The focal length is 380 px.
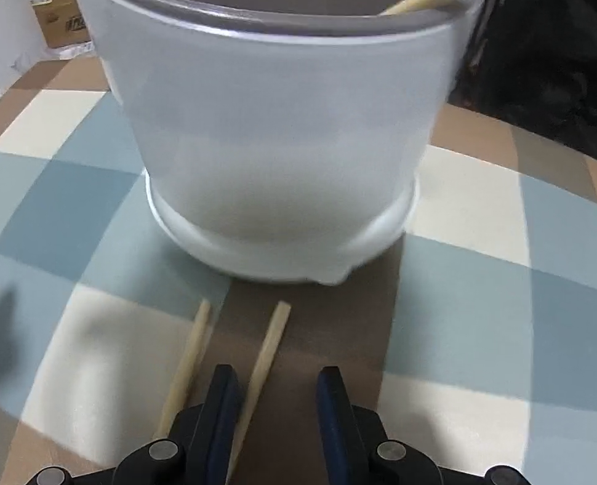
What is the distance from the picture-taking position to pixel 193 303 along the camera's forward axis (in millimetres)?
139

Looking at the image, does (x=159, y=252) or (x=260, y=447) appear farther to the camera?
(x=159, y=252)

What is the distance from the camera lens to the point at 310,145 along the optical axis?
0.084 metres

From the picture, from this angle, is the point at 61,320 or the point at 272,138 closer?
the point at 272,138

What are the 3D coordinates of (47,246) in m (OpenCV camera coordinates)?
(-0.116, -0.001, 0.149)

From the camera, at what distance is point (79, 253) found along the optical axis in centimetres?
14.8

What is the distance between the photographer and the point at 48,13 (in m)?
0.719

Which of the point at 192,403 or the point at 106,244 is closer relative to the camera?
the point at 192,403

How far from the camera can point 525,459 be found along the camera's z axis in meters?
0.109

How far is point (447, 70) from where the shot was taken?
0.268 ft

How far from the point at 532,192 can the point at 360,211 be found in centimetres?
12.9

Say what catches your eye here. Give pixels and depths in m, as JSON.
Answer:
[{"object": "counter", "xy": [483, 295], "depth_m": 0.146}, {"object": "holder", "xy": [268, 122], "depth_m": 0.077}]

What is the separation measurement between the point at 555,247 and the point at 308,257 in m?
0.132

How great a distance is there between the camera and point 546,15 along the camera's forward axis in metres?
0.224

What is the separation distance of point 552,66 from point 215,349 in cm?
33.3

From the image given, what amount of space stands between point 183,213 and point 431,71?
91mm

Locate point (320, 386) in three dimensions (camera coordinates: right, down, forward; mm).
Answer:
(7, 43, 108)

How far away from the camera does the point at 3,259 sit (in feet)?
0.472
